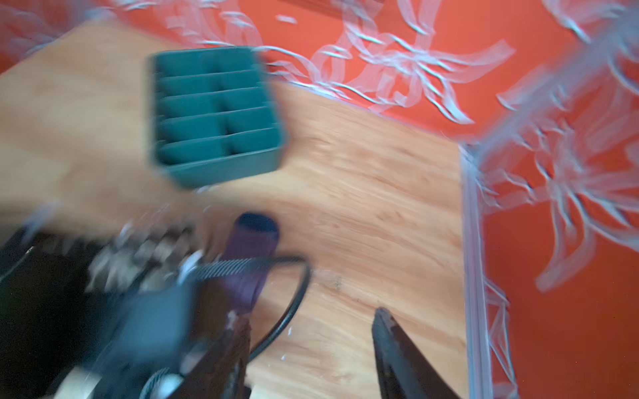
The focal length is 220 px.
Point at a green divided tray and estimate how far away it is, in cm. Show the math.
Pixel: (220, 137)
Edges: (153, 121), (277, 112)
Apparent span = √((277 − 153)² + (121 − 112)²) = 124 px
Physical span ≈ 23.3 cm
Depth = focal length × physical span / apparent span = 220 × 23.3 / 124 = 41.3 cm
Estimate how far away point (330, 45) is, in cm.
54.4
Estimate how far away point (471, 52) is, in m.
0.47
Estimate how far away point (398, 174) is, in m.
0.52
